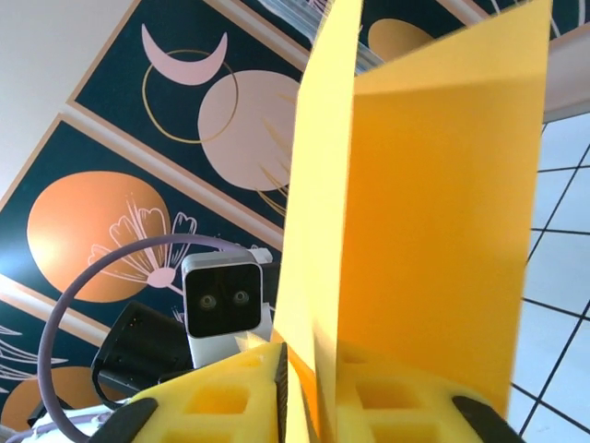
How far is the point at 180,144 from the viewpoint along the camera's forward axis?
734 millimetres

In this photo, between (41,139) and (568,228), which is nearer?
(568,228)

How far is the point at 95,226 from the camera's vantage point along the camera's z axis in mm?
712

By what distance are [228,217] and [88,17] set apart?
0.465 meters

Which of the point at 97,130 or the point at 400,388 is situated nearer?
the point at 400,388

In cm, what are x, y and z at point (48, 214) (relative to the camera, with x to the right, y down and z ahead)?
(-47.4, -2.1, 69.5)

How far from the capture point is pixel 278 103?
77.4 cm

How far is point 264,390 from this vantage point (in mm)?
66

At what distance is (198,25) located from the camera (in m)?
0.728

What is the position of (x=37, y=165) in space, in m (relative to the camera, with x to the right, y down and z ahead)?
(-0.491, -0.114, 0.687)

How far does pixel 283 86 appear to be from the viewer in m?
0.773

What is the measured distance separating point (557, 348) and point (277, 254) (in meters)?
0.511

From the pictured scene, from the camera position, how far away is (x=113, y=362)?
0.834 feet

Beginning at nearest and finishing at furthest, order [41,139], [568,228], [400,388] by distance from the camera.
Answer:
[400,388]
[568,228]
[41,139]

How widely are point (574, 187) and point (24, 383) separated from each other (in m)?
0.995

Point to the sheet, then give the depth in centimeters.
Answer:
(433,213), 11.5 centimeters

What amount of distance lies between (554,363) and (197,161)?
657 mm

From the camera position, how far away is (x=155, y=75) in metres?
0.719
